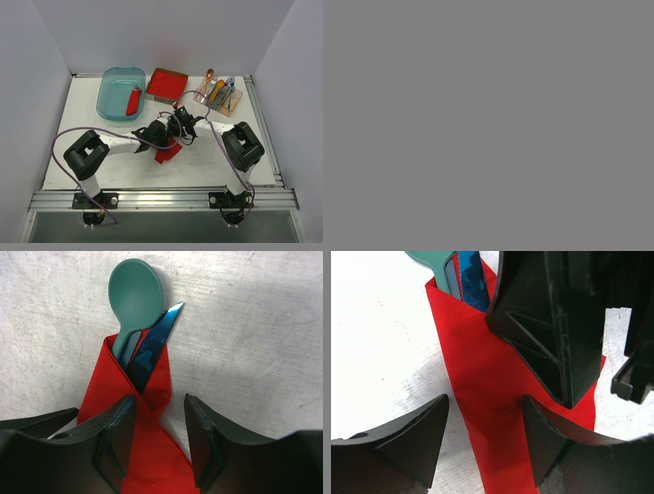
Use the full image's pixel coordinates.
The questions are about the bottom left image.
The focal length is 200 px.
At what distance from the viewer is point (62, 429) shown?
0.201m

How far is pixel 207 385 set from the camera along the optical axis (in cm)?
14.4

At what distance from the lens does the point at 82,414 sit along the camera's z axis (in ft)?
0.545

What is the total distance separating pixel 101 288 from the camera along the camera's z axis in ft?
0.479

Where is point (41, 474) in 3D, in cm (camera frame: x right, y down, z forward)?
(-2.5, 2.1, 4.1)

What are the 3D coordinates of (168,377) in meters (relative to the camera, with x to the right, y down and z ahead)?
(0.006, 0.004, 0.150)

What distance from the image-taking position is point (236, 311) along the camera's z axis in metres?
0.125

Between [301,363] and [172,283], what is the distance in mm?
96

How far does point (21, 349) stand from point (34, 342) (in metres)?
0.019

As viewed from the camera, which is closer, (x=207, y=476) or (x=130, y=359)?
(x=207, y=476)

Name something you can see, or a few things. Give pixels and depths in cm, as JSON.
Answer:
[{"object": "teal spoon", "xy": [136, 296], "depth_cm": 13.0}]

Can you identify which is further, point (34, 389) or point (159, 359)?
point (34, 389)

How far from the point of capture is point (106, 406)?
0.525 ft

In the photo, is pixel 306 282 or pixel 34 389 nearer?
pixel 306 282

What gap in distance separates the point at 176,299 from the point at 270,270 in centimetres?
5.7

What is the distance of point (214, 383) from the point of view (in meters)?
0.142

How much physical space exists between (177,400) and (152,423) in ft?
0.088

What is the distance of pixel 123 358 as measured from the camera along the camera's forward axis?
0.153 metres
